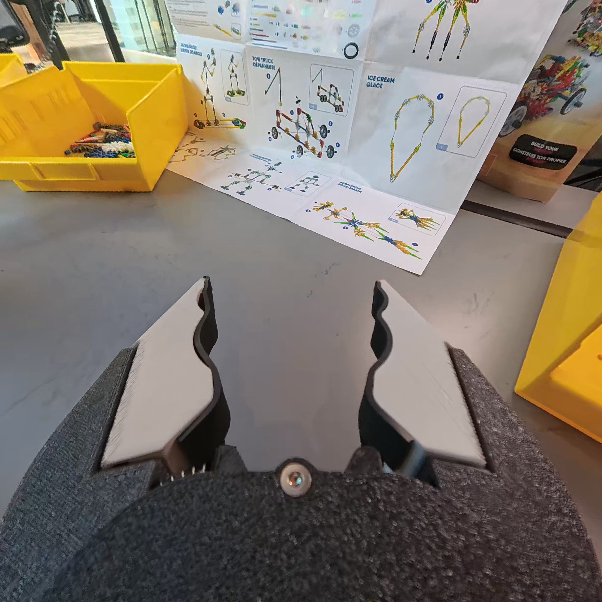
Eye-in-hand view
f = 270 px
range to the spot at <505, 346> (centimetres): 25
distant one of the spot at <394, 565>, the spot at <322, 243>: spot at <322, 243>
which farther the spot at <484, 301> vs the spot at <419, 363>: spot at <484, 301>
